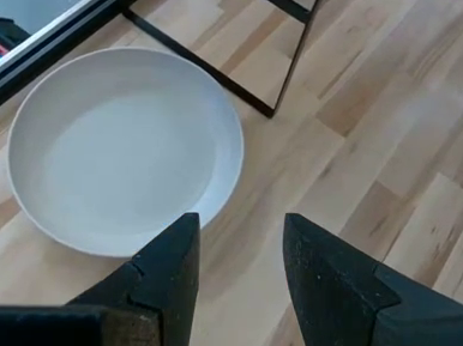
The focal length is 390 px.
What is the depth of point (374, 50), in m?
0.438
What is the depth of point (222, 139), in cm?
35.6
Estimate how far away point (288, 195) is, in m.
0.356
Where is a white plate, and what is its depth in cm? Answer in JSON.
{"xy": [127, 135], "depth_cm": 36.8}
